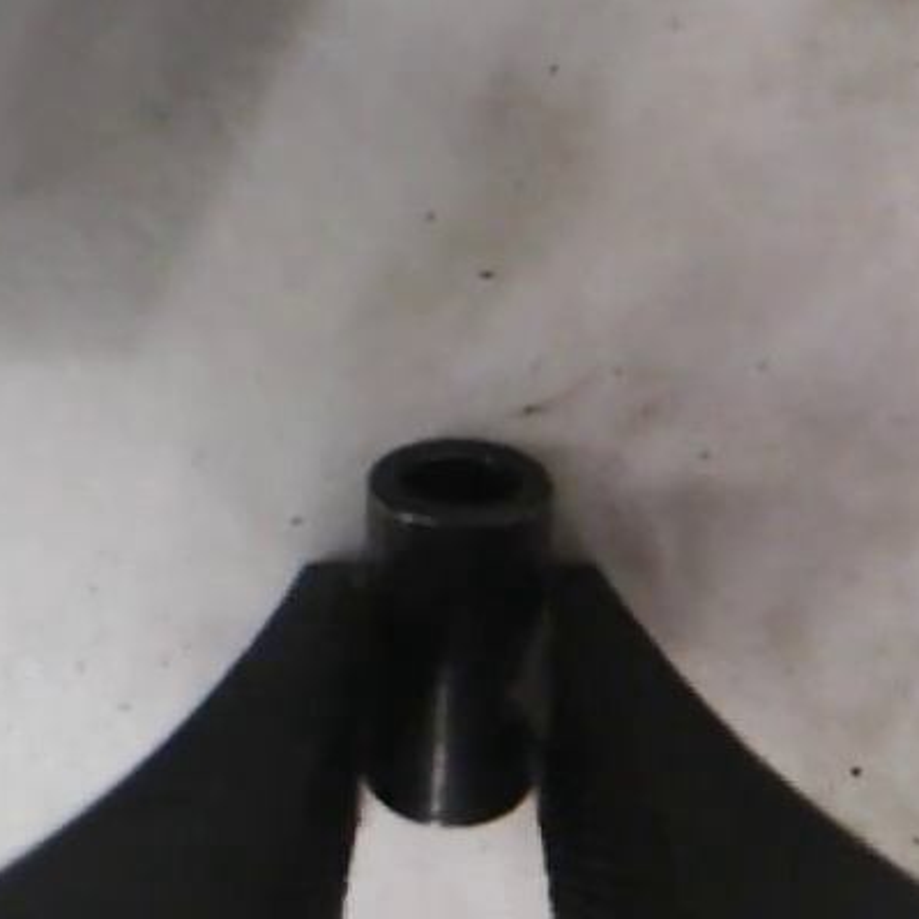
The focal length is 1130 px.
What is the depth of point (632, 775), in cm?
7.7
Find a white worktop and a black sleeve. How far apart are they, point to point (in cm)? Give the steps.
White worktop: at (800, 160), depth ≈ 10.3 cm
Black sleeve: at (459, 625), depth ≈ 10.4 cm
Gap in the image plane ≈ 5.2 cm
Depth gap = 10.4 − 10.3 = 0.1 cm
Straight-line distance = √(gap in the image plane² + depth gap²) = √(5.2² + 0.1²) = 5.2 cm
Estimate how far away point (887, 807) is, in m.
0.126
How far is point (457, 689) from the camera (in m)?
0.106
